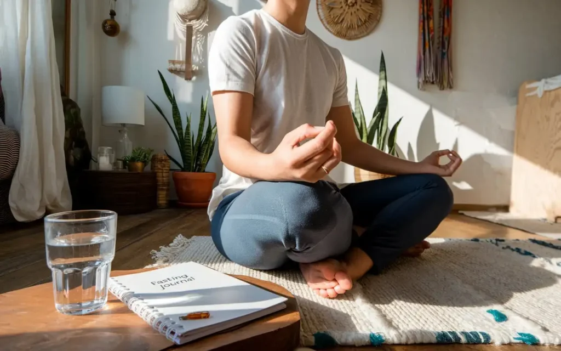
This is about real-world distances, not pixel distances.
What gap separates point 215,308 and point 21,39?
6.13ft

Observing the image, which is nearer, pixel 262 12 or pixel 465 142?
pixel 262 12

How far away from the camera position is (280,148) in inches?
22.8

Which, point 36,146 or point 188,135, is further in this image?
point 188,135

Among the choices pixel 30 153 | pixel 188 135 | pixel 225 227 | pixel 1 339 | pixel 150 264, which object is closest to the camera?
pixel 1 339

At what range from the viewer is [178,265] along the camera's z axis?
64 cm

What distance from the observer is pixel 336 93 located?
3.53ft

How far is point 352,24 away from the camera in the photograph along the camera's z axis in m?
2.62

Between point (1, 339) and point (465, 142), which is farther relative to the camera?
point (465, 142)

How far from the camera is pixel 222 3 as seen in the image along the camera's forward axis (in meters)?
2.59

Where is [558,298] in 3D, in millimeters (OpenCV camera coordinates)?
(597, 264, 776)

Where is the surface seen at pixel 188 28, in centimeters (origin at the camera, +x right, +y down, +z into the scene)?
(-64, -103, 254)

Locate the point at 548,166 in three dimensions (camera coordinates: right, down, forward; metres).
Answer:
(1.65, -0.06, 2.23)

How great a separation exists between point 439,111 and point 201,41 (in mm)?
1790

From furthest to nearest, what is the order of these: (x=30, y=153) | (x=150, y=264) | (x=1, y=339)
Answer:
(x=30, y=153) → (x=150, y=264) → (x=1, y=339)

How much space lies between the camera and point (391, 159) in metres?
1.03

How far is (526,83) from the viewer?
97.3 inches

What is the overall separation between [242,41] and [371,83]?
198 centimetres

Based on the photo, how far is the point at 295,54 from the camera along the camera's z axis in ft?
3.00

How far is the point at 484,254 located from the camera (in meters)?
1.16

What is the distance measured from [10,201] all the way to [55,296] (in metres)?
1.36

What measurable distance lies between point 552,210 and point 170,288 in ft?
7.82

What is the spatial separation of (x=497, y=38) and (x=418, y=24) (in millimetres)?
601
